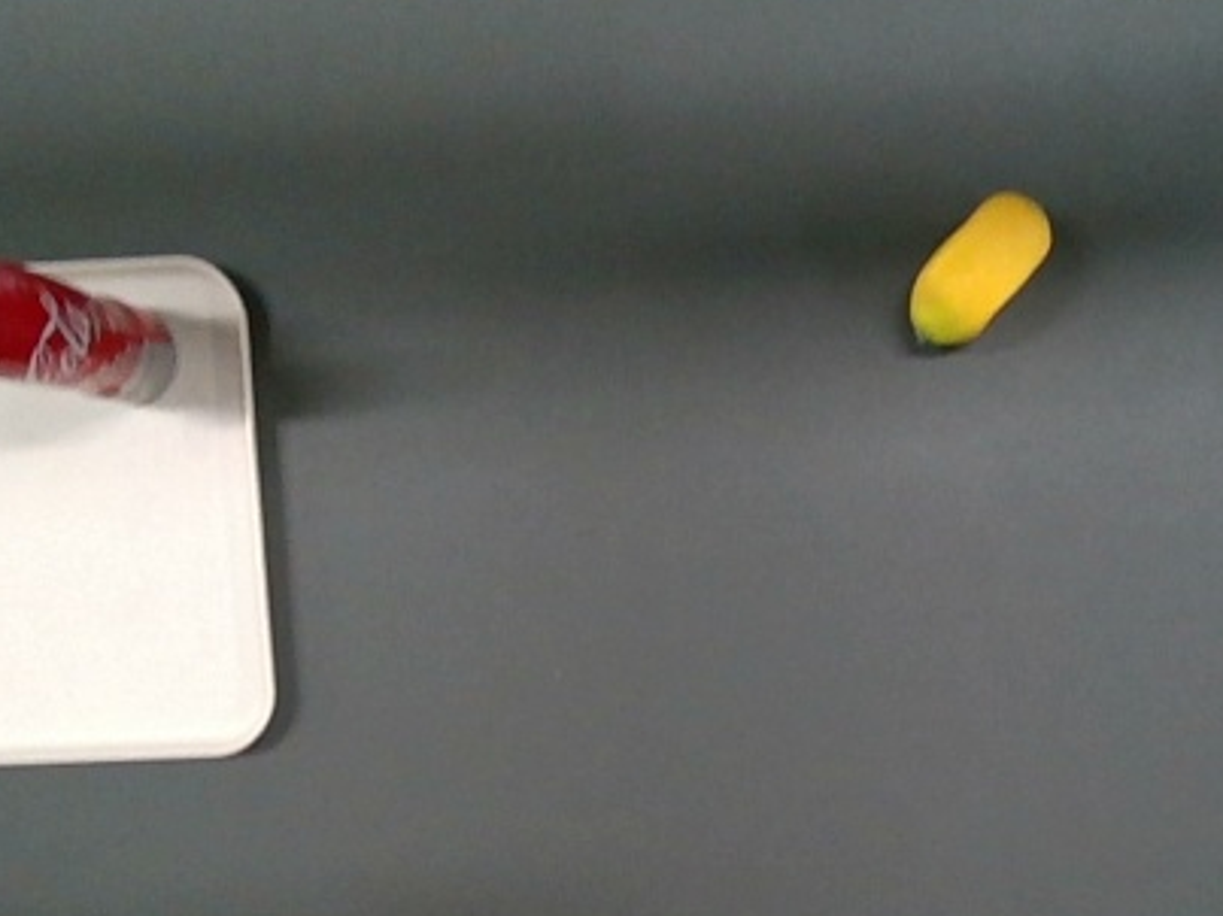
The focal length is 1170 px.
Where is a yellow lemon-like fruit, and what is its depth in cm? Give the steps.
Location: (975, 271)
Edge pixels: (917, 338), (1035, 204)
Size in pixels = sqrt((1035 - 917)^2 + (338 - 204)^2) = 179 px
True size: about 8.6 cm
Depth = focal length * true size / size in pixels = 1170 * 8.6 / 179 = 56.2 cm
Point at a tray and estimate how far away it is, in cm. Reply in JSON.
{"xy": [19, 571], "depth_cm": 63.7}
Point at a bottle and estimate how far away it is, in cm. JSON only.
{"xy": [13, 323], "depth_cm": 50.4}
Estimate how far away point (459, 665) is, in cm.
63.9
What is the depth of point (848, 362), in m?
0.624
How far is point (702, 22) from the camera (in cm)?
60.9
